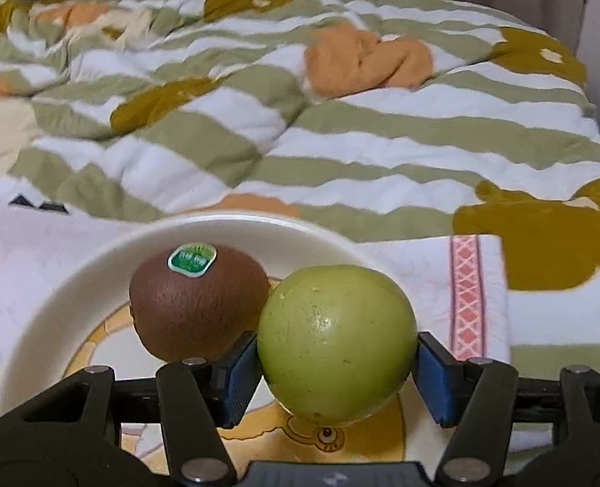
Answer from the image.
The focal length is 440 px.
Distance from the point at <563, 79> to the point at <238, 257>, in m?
About 0.736 meters, straight-line.
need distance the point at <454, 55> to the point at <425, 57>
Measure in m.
About 0.065 meters, straight-line.
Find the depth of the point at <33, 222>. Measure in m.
It's roughly 0.297 meters from the lens.
